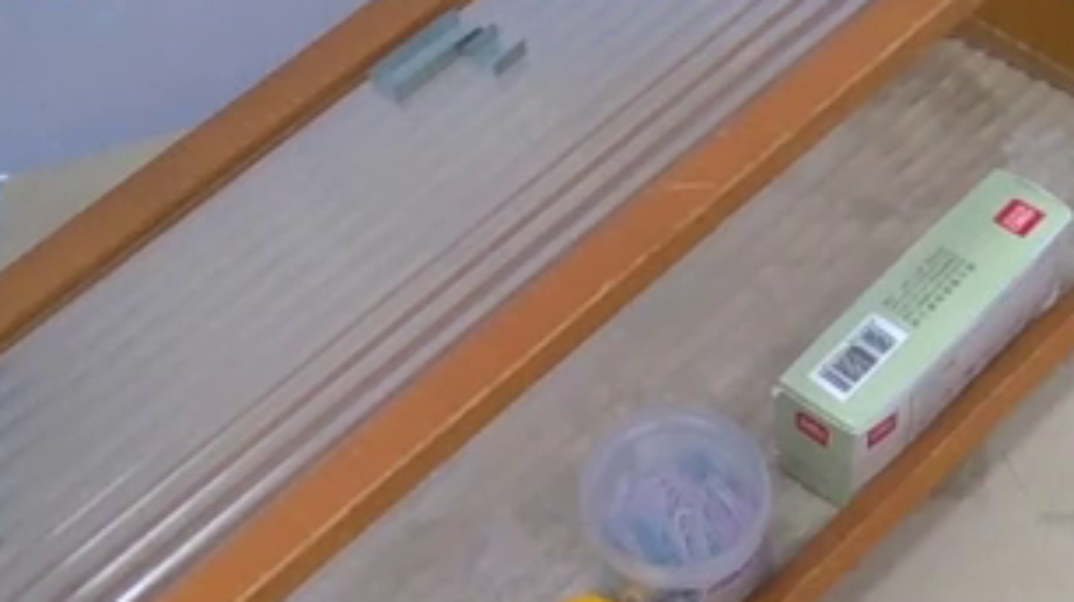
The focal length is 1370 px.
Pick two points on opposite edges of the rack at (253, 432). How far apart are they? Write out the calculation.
Actual size ≈ 22.9 cm
Edges: (350, 18), (870, 548)
Apparent size = √((870 − 350)² + (548 − 18)²) = 742 px
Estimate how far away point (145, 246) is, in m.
0.381
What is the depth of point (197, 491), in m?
0.334
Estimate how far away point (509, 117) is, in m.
0.383
